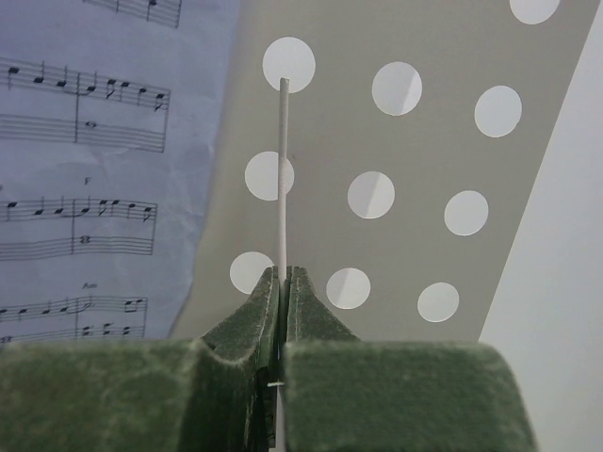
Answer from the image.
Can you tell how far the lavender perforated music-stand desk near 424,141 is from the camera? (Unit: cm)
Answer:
~15.9 cm
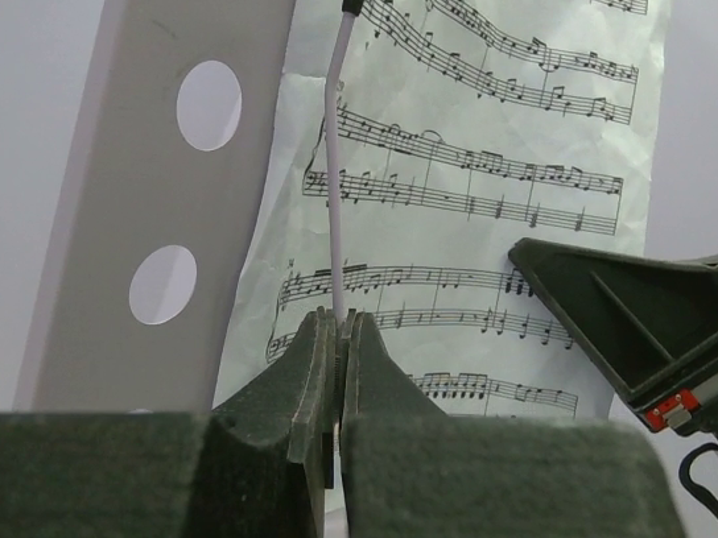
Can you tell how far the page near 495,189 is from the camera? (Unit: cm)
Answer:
~22.6 cm
